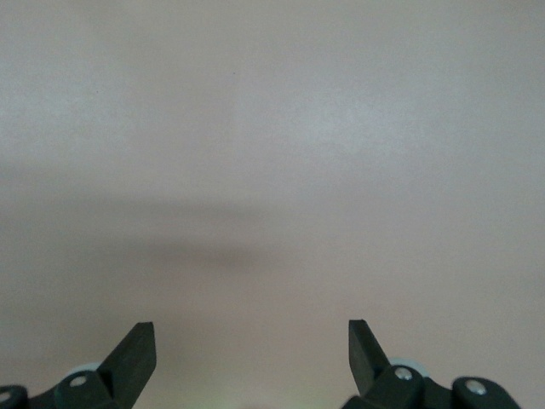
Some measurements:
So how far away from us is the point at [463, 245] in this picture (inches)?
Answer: 23.3in
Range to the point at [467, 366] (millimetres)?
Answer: 628mm
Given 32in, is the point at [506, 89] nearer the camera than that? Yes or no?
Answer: Yes
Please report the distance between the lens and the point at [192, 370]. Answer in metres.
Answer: 0.655m
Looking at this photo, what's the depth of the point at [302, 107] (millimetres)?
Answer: 570mm
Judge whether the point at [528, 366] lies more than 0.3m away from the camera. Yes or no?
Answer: Yes
